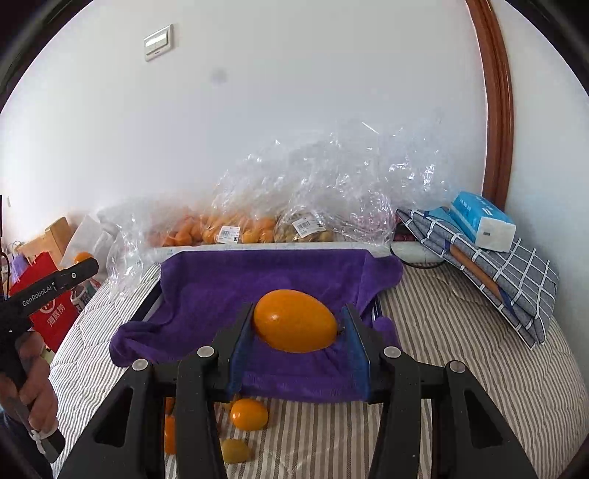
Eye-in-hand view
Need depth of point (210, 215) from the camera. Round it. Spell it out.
forty-nine centimetres
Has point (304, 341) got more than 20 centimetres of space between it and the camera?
no
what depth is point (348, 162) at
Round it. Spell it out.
thirty-six centimetres
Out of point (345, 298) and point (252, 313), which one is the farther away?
point (345, 298)
